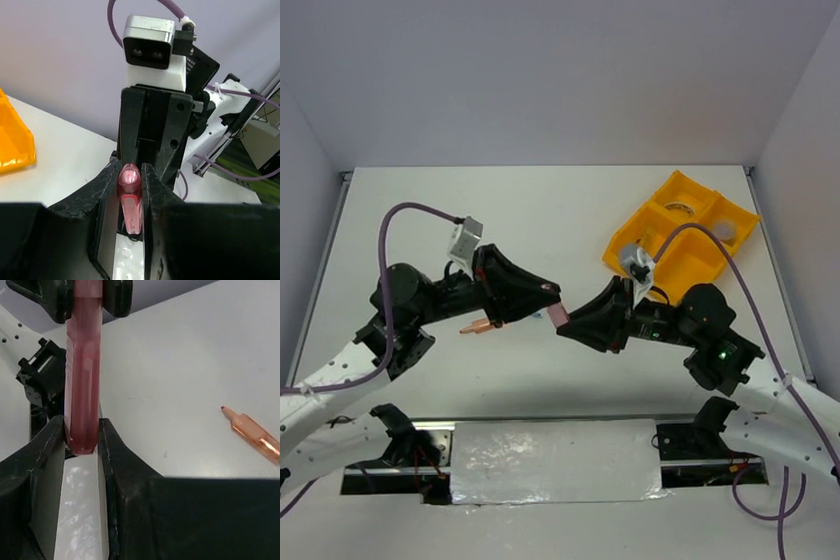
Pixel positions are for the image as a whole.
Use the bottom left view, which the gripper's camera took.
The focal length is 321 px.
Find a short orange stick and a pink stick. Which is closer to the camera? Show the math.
Short orange stick: pixel (256, 436), depth ≈ 42.3 cm
Pink stick: pixel (84, 344), depth ≈ 12.0 cm
Compare the depths: 12.0 < 42.3
Answer: pink stick
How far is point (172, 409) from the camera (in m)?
0.52
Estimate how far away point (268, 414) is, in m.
0.45
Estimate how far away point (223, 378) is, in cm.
52.5
